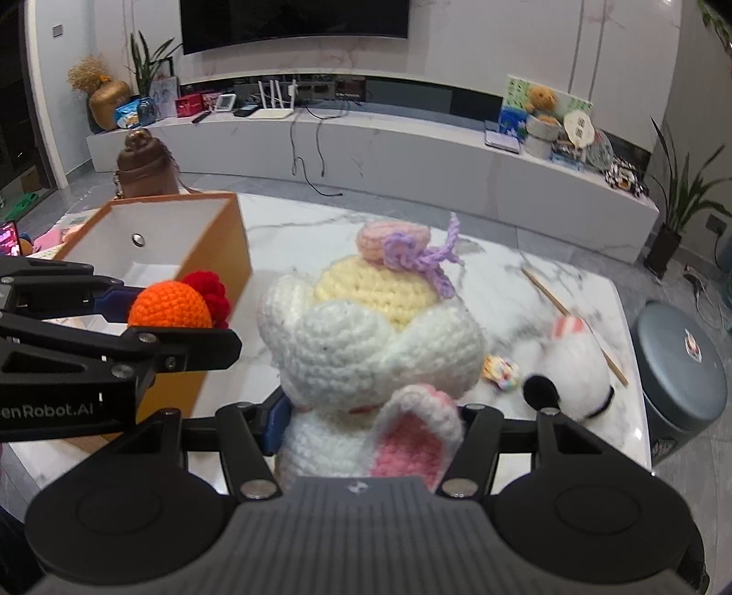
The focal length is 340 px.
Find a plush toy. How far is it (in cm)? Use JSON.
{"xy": [374, 348], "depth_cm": 8.8}
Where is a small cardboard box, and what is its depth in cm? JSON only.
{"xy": [186, 232], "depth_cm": 39.9}
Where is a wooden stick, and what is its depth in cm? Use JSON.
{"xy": [542, 288], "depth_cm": 43.2}
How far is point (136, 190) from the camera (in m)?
0.483
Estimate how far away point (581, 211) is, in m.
1.148
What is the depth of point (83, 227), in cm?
32.3
